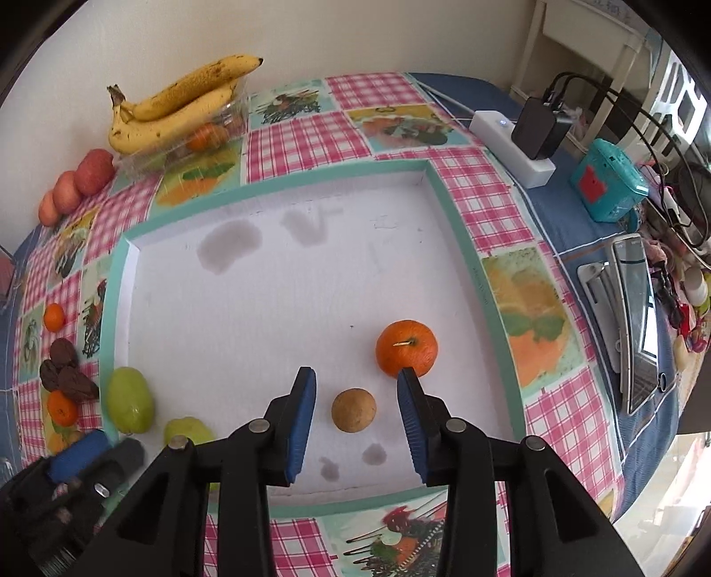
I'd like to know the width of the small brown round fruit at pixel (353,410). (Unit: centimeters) 2.6 centimeters wide.
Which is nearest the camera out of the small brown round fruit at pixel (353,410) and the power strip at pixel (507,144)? It's the small brown round fruit.
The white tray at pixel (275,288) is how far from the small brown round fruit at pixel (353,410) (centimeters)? ~9.9 centimeters
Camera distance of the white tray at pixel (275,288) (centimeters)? Maybe 18.5 centimeters.
